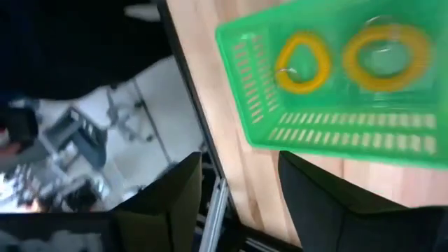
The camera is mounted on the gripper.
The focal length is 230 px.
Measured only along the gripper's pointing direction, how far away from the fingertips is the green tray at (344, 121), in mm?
The forward distance from the fingertips along the gripper's axis to the green tray at (344, 121) is 84 mm.
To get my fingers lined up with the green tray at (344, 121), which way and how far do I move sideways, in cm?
The TCP must translate sideways to align with the green tray at (344, 121), by 9 cm right.
